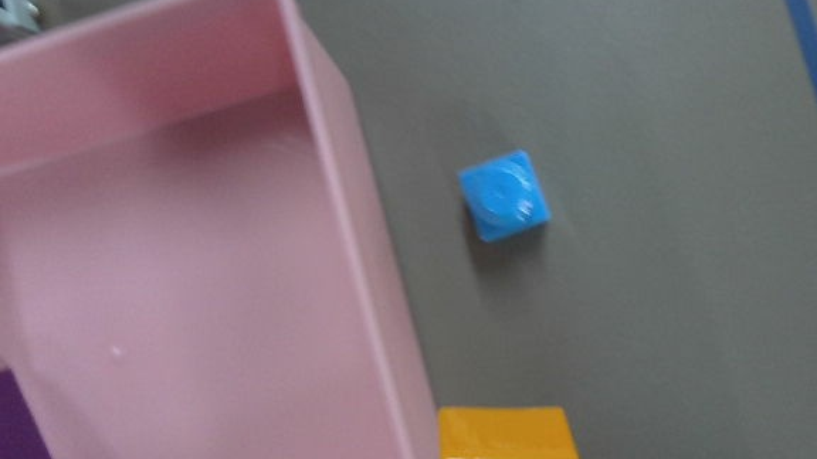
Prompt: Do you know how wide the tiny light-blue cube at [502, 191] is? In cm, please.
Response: Approximately 3.4 cm.

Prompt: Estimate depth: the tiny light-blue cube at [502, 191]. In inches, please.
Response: Approximately 12.3 in.

